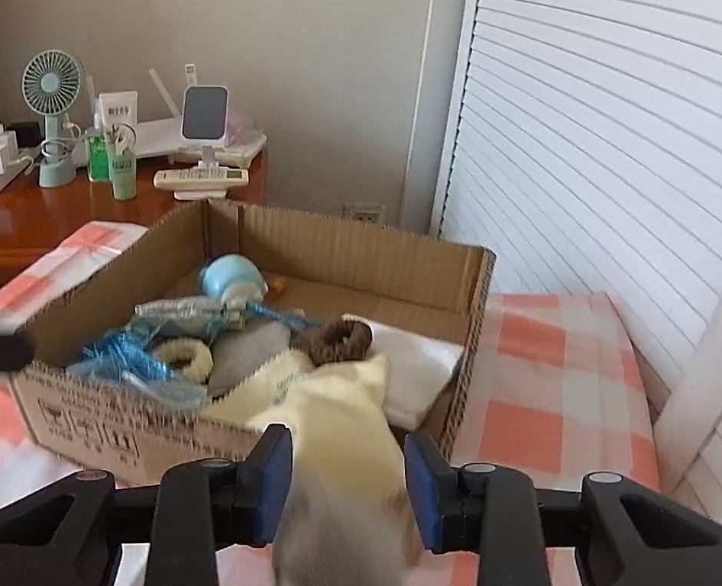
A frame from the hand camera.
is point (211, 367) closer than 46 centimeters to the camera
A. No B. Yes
B. Yes
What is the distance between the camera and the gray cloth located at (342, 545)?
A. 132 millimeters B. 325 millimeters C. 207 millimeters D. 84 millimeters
A. 132 millimeters
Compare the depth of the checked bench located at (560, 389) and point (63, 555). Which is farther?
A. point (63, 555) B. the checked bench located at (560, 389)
B. the checked bench located at (560, 389)
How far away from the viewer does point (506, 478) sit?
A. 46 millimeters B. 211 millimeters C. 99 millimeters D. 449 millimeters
C. 99 millimeters
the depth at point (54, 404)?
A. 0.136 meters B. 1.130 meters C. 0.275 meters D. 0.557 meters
C. 0.275 meters
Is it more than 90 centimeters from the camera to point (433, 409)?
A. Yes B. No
B. No
